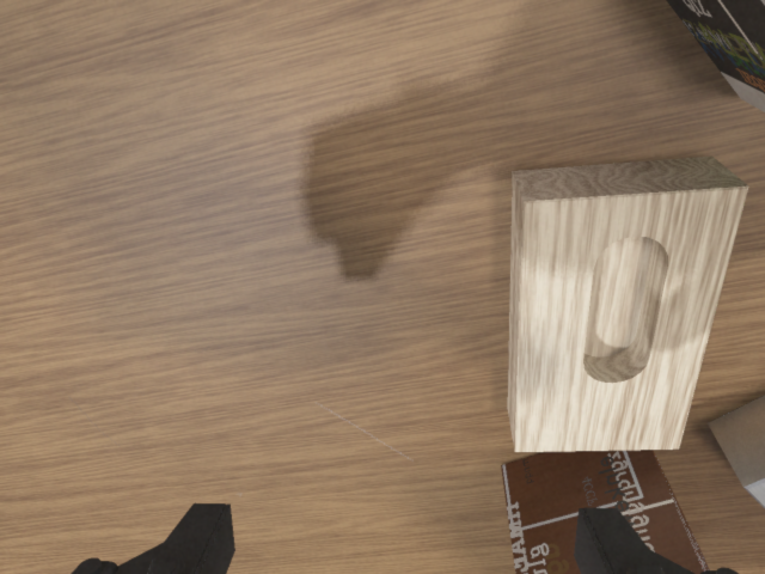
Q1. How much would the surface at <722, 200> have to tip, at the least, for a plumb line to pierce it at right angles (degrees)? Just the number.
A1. 0

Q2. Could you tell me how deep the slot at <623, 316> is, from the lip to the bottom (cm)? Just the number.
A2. 1.2

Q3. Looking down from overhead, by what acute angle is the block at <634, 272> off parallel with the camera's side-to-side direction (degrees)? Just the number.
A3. 84

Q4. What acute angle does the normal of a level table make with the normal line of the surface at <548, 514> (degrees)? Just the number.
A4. 90

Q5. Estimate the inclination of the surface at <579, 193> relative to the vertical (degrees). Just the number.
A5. 2

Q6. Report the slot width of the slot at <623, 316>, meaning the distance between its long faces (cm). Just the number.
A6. 1.9

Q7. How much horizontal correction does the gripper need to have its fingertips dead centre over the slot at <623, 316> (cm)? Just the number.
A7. 6.7

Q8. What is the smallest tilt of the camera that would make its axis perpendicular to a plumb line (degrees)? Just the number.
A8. 57

